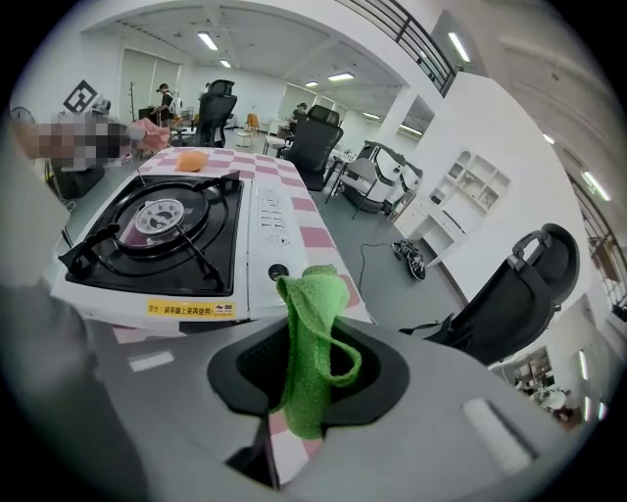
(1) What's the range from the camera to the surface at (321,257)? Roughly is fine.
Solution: Approximately 0.32 m
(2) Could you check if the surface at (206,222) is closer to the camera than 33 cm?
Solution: Yes
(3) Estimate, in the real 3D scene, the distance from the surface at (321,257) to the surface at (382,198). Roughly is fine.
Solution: Approximately 2.55 m
